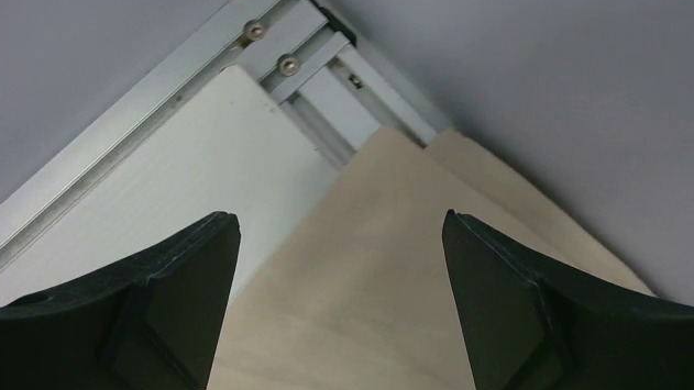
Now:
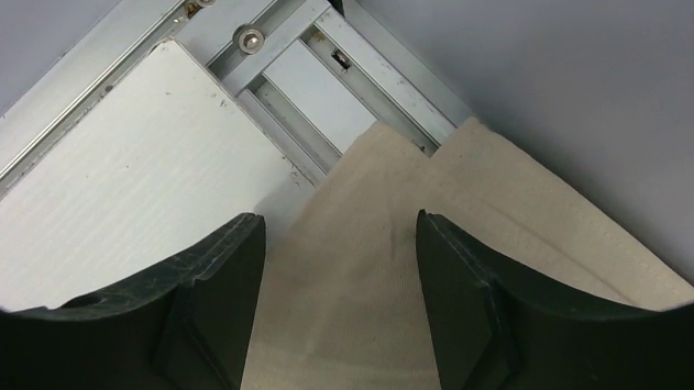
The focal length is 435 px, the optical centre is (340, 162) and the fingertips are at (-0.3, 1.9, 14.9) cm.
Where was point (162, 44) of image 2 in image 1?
[229, 66]
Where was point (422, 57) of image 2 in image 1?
[414, 81]
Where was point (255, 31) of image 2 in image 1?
[293, 59]
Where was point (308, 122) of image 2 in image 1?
[331, 126]
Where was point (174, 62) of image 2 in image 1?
[237, 79]
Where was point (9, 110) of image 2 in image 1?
[102, 115]
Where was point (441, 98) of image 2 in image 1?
[427, 111]
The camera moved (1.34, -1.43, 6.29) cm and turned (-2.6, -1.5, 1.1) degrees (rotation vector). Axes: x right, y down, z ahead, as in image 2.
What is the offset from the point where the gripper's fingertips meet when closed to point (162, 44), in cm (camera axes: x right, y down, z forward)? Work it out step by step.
Match in image 1: (229, 66)
Lens distortion: small
Without the rotation = (229, 66) rotated by (2.6, 1.5, -1.1) degrees = (238, 48)
Parallax in x = 238 - 162 = 76 px
Pixels from centre = 238 - 340 = -102 px
Depth = (focal length * move right - pixels from centre * move ahead) / parallax = (435 * 1.34 - (-102) * 6.29) / 76 = (582.9 - (-641.58)) / 76 = 1224.48 / 76 = 16.1 cm
Right of the camera = (x - centre x) * depth / focal length = (162 - 340) * 16.1 / 435 = -6.6 cm
Down from the camera = (y - centre y) * depth / focal length = (44 - 162) * 16.1 / 435 = -4.4 cm
From the fingertips = (right, down, depth) - fingertips = (-6.6, -4.4, 16.1) - (-0.3, 1.9, 14.9) = (-6.3, -6.3, 1.2) cm
Between the fingers? no
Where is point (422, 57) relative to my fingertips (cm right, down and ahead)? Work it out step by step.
Match in image 1: (414, 81)
Lens distortion: small
Without the rotation = (414, 81) rotated by (2.6, 1.5, -1.1) degrees = (425, 58)
Parallax in x = 425 - 422 = 3 px, too small to triangulate
Estimated depth: about 17.4 cm
Right of the camera = (x - centre x) * depth / focal length = (422 - 340) * 17.4 / 435 = 3.3 cm
Down from the camera = (y - centre y) * depth / focal length = (57 - 162) * 17.4 / 435 = -4.2 cm
From the fingertips = (right, down, depth) - fingertips = (3.3, -4.2, 17.4) - (-0.3, 1.9, 14.9) = (3.6, -6.1, 2.5) cm
Between the fingers? no
